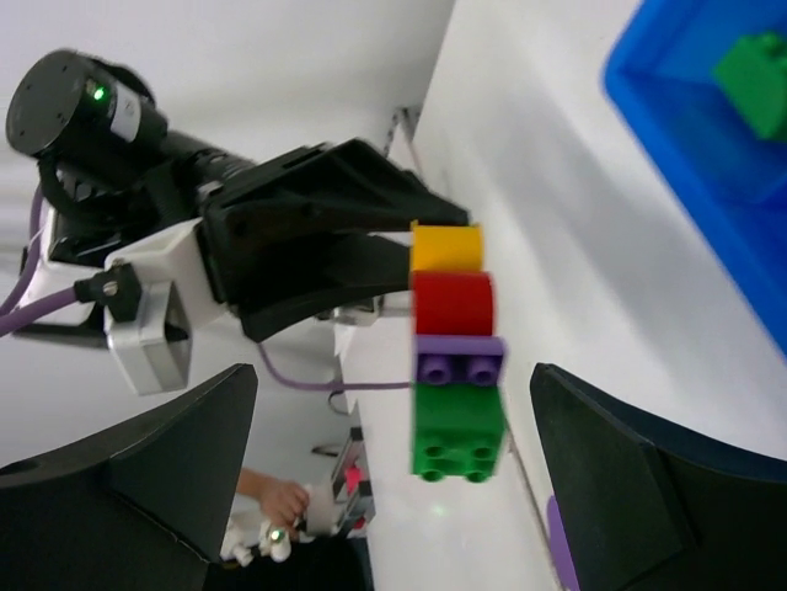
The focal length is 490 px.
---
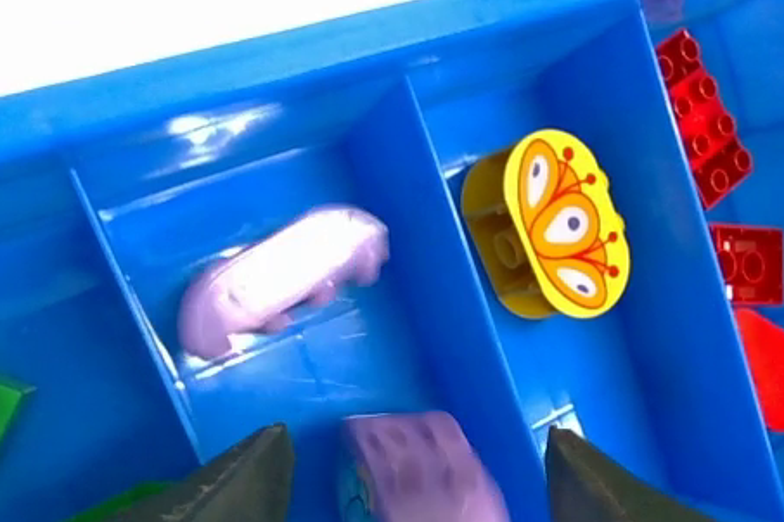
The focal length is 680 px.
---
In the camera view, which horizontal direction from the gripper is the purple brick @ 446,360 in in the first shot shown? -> right
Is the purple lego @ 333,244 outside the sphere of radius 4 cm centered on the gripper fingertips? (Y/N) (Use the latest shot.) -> Y
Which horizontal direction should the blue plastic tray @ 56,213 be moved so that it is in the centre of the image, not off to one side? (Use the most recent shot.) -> right
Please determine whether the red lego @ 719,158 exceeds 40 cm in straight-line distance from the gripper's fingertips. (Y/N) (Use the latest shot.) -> N
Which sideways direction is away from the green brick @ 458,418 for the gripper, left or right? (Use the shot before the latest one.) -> left
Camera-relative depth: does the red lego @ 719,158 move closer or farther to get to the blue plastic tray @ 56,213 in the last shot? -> closer
